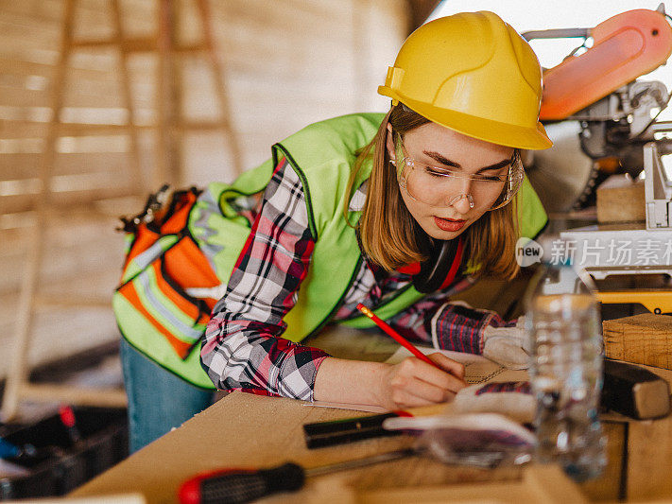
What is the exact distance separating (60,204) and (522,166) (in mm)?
2384

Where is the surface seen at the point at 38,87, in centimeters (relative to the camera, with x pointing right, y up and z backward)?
(-135, 74, -265)

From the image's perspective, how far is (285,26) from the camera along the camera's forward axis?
4.41m

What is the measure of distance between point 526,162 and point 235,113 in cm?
268

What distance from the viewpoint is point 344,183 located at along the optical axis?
1.16 meters

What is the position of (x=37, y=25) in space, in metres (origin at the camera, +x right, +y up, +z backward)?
(-1.33, 1.01, -2.61)

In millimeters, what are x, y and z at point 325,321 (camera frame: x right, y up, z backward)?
(-23, -158, -1311)

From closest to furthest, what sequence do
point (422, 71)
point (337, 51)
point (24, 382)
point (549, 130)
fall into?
1. point (422, 71)
2. point (549, 130)
3. point (24, 382)
4. point (337, 51)

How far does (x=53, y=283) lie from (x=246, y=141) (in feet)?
5.60

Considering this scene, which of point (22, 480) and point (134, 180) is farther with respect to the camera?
point (134, 180)

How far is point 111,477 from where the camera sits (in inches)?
27.2

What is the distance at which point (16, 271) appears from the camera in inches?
103

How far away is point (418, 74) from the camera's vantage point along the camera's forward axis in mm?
1019

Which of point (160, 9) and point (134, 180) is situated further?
point (134, 180)

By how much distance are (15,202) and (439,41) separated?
2229 millimetres

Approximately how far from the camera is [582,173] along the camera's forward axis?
1611 millimetres

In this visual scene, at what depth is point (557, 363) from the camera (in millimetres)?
693

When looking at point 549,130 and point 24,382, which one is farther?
point 24,382

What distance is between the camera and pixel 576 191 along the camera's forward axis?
1682 mm

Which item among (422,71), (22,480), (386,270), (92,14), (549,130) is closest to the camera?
(422,71)

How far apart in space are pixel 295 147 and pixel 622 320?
2.31 ft

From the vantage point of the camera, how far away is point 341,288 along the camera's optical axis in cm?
126

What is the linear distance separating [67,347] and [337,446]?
2673 millimetres
